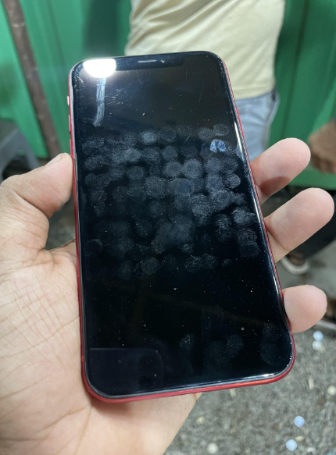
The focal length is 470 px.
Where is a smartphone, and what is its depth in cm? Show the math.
Pixel: (170, 232)
Edge pixels: (142, 56), (194, 391)
Size in the image = √((194 - 142)² + (391 - 56)²) = 339 px
Actual size ≈ 14.6 cm
Depth = focal length · actual size / size in the image = 470 · 14.6 / 339 = 20.2 cm
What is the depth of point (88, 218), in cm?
20.2
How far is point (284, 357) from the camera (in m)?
0.19
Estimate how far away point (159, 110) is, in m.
0.22
